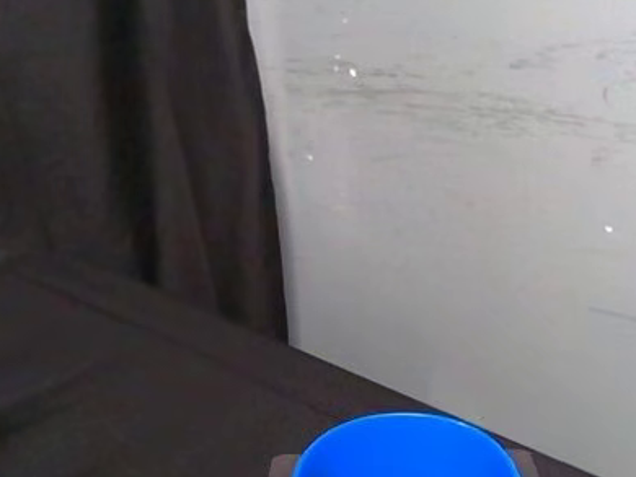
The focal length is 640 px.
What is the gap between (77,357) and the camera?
550 millimetres

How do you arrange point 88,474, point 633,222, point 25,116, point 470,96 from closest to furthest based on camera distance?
point 88,474 < point 633,222 < point 470,96 < point 25,116

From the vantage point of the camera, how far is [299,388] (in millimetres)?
475

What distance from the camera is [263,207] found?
0.87m

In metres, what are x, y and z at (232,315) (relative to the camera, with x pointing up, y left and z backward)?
(-0.111, 0.121, -0.926)

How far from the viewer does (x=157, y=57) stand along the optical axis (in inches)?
31.92

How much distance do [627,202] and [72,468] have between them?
1.677 ft

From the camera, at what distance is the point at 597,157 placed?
59.2 centimetres

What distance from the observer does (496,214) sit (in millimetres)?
687

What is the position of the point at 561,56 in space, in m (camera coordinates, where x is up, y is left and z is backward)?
(0.169, -0.226, -0.591)

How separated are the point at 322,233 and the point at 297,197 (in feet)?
0.20

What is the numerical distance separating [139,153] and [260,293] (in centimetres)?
24.7

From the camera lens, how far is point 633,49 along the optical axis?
1.789ft

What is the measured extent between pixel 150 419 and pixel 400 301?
1.427ft

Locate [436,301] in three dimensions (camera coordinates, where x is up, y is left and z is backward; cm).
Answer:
(-7.9, -14.6, -78.3)

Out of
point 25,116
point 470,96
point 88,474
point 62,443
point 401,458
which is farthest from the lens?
point 25,116

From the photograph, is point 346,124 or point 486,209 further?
point 346,124

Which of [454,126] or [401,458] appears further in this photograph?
[454,126]

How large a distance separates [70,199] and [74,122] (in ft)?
0.30

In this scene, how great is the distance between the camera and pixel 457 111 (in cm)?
68.4

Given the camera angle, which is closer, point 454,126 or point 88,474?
point 88,474

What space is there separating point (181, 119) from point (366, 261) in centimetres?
29.7

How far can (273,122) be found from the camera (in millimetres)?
890
